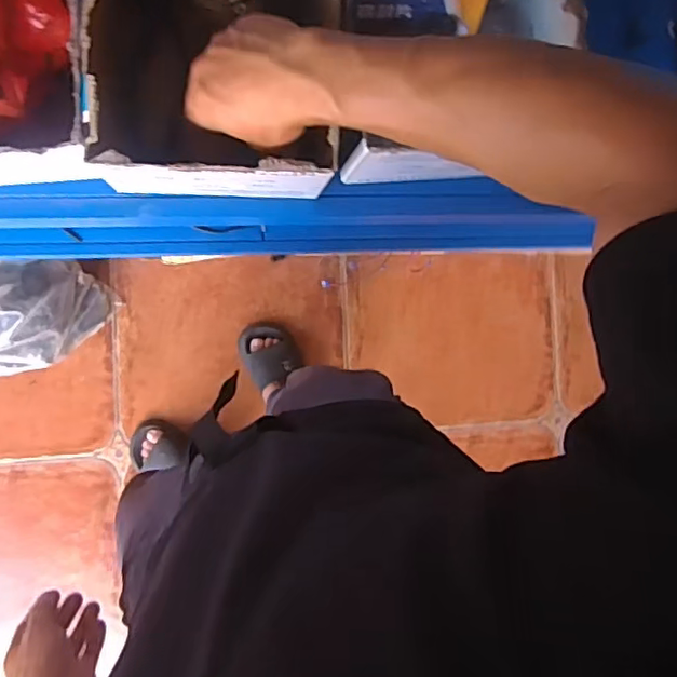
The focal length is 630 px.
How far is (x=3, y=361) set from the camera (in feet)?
3.99

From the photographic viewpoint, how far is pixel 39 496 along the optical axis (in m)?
1.31

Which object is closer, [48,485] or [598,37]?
[598,37]

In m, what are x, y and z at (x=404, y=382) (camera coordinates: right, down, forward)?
(0.145, 0.090, 1.418)

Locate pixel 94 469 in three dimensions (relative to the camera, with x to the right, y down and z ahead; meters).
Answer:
(-0.506, 0.262, 1.324)

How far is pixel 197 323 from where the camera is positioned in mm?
1333

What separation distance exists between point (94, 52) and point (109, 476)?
110.1cm

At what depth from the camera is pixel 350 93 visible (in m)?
0.34

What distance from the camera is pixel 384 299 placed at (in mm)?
1383

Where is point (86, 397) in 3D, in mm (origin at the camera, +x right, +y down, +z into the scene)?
(-529, 117, 1328)

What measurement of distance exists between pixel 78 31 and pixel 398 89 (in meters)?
0.21

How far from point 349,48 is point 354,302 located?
1.04 metres

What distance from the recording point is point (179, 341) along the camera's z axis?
52.37 inches

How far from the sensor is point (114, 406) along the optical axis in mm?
1324

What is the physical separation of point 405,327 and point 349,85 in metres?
1.07

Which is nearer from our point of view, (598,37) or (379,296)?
(598,37)

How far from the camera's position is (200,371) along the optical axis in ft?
4.41

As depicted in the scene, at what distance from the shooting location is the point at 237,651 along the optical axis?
0.830ft

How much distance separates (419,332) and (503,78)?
43.77 inches

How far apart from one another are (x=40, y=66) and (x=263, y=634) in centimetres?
38.0
